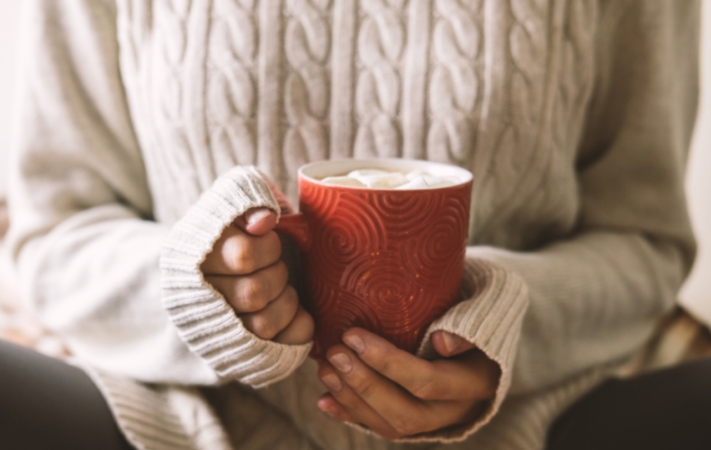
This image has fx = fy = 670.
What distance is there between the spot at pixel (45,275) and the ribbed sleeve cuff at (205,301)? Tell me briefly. It's about 21.5 cm.
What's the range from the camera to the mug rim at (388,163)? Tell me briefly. Roughly 37.5 cm from the viewpoint.
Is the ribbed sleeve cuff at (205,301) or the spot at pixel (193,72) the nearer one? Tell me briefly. I'd say the ribbed sleeve cuff at (205,301).
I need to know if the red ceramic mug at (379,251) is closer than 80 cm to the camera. yes
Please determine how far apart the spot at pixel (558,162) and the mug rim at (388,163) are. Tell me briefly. About 18.1 cm apart.
